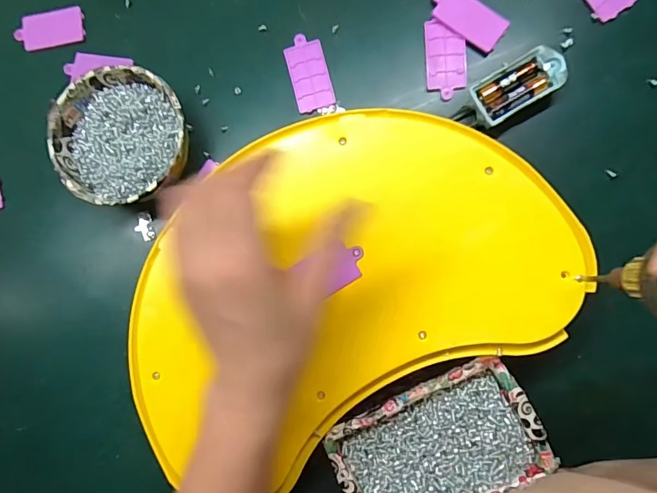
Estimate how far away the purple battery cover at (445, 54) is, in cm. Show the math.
Edge pixels: (441, 23), (444, 100)
Real size ≈ 6.7 cm
Apparent size = √((444 - 441)² + (100 - 23)²) = 77 px
Focal length ≈ 430 px
Distance from the camera = focal length · real size / apparent size = 430 · 6.7 / 77 = 37.4 cm
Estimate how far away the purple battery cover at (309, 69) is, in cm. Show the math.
Edge pixels: (298, 34), (319, 112)
Real size ≈ 7.2 cm
Apparent size = √((319 - 298)² + (112 - 34)²) = 81 px
Distance from the camera = focal length · real size / apparent size = 430 · 7.2 / 81 = 38.2 cm
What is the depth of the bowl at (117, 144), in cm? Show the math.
Edge pixels: (46, 136), (188, 136)
Real size ≈ 12.3 cm
Apparent size = 188 - 46 = 142 px
Distance from the camera = focal length · real size / apparent size = 430 · 12.3 / 142 = 37.2 cm
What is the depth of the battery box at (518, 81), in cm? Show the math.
Edge pixels: (475, 110), (564, 57)
Real size ≈ 8.5 cm
Apparent size = √((564 - 475)² + (110 - 57)²) = 104 px
Distance from the camera = focal length · real size / apparent size = 430 · 8.5 / 104 = 35.1 cm
